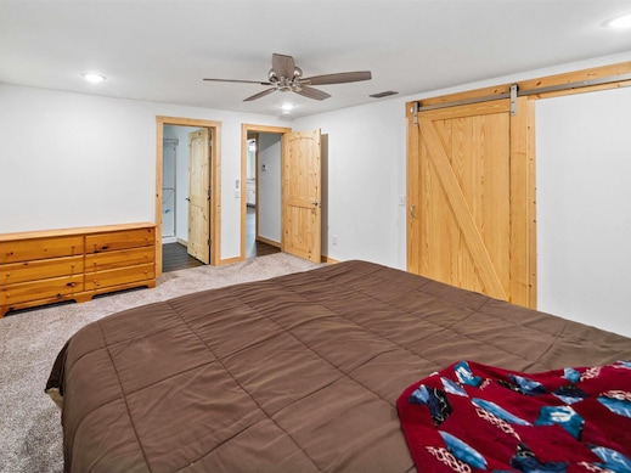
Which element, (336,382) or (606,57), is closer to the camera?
(336,382)

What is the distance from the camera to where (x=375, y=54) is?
2.91 metres

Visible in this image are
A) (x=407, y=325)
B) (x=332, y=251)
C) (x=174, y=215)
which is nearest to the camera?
(x=407, y=325)

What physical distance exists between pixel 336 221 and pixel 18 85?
4209 mm

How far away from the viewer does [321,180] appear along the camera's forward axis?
5.68 meters

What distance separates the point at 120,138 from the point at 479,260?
14.8ft

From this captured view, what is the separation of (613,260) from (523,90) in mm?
1702

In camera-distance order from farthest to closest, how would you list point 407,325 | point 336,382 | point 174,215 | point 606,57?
point 174,215 → point 606,57 → point 407,325 → point 336,382

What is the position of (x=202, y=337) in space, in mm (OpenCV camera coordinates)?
(-492, 437, 1524)

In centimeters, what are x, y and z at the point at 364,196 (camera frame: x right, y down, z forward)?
(68, -57, 506)

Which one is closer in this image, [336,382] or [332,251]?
[336,382]

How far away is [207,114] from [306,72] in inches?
92.2

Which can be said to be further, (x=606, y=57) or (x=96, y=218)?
(x=96, y=218)

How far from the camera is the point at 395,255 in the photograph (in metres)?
4.68

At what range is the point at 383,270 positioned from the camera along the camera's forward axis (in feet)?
8.51

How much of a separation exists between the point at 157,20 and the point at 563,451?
2839 millimetres

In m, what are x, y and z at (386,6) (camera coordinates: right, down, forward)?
(0.41, -1.36, 2.13)

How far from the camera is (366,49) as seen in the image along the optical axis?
2792 millimetres

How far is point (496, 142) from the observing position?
12.0ft

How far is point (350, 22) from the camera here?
2322 mm

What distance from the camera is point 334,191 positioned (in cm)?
555

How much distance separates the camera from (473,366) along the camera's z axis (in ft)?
4.04

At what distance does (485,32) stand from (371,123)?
2.38m
